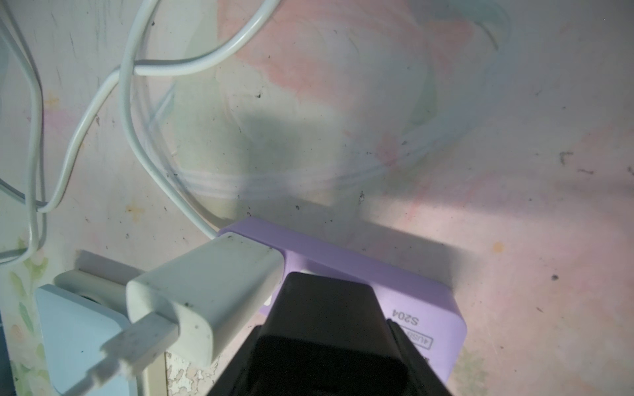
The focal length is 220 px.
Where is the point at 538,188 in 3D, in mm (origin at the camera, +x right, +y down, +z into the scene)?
(121, -9, 123)

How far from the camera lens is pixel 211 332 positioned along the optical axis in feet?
0.287

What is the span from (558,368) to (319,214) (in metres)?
0.169

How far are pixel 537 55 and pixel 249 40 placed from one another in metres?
0.171

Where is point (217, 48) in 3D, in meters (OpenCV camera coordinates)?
(-0.075, -0.107, 0.164)

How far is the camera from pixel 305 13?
143 mm

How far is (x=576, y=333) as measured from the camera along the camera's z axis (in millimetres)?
128

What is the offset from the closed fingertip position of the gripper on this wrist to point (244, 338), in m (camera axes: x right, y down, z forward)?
(-0.068, 0.061, 0.104)

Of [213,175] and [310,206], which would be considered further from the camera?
[213,175]

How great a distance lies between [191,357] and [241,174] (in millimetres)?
116

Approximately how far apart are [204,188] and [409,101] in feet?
0.545

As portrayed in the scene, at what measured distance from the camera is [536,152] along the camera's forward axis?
12.1 cm

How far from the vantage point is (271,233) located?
155 mm

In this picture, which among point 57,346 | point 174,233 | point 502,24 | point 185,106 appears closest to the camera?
point 502,24

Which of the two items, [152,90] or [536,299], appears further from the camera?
[152,90]

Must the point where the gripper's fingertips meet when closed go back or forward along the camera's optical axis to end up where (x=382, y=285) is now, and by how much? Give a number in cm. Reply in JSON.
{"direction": "forward", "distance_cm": 3.0}

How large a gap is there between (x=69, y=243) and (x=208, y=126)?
0.756ft

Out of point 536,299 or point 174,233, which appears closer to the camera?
point 536,299

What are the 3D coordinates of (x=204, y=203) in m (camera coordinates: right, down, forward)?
(-0.098, -0.001, 0.189)

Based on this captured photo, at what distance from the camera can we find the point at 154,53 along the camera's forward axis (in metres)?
0.179

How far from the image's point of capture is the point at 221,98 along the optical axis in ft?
0.555

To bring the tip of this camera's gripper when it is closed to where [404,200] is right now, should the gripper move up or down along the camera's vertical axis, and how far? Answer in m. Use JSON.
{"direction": "up", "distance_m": 0.053}

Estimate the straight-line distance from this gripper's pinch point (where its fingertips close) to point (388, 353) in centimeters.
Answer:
3.4

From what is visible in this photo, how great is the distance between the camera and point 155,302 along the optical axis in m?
0.094

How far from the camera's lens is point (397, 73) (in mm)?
134

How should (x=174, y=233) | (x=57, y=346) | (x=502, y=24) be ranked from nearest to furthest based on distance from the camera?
(x=502, y=24)
(x=174, y=233)
(x=57, y=346)

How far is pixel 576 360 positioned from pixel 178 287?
0.726 feet
